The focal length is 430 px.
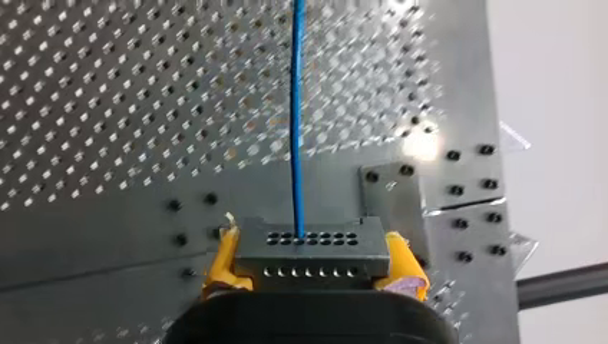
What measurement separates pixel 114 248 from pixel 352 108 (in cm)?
23.6

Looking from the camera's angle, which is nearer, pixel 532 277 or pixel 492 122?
pixel 492 122

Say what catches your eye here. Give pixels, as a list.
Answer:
- connector [311, 244]
- blue cable [297, 108]

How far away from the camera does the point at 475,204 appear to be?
38.3cm

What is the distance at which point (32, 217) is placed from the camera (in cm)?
36.4

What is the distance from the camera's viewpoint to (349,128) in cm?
36.9

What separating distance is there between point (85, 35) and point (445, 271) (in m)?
0.36

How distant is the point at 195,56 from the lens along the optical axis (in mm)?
356

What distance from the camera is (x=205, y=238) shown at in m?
0.37

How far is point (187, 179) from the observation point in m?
0.37

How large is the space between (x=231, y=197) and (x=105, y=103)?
12.8 cm

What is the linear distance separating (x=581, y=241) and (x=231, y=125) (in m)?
0.36

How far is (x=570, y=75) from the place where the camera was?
0.40 m

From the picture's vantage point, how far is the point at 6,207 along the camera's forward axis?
36.4 cm

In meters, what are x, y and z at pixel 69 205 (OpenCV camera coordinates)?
(-0.198, 0.018, 0.364)

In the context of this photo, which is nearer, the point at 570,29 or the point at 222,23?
the point at 222,23

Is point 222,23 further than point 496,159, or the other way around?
point 496,159

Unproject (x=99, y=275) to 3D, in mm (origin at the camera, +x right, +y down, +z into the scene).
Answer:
(-177, 79, 372)
